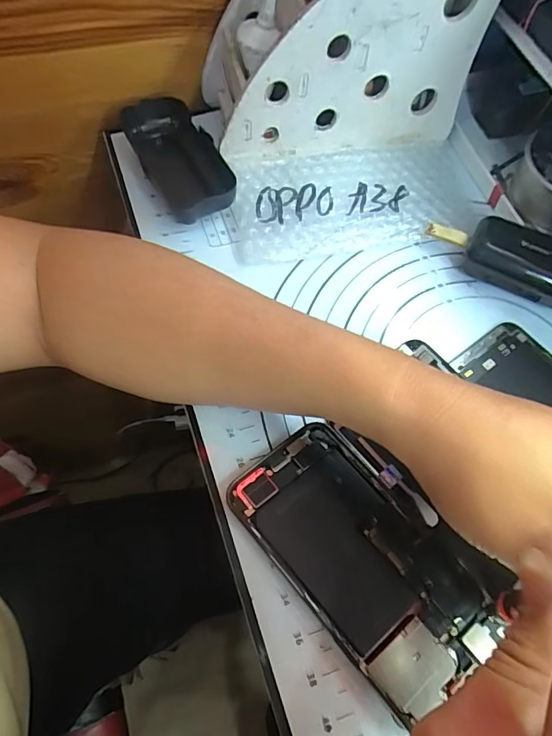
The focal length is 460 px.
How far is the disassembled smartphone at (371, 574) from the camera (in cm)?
24.9
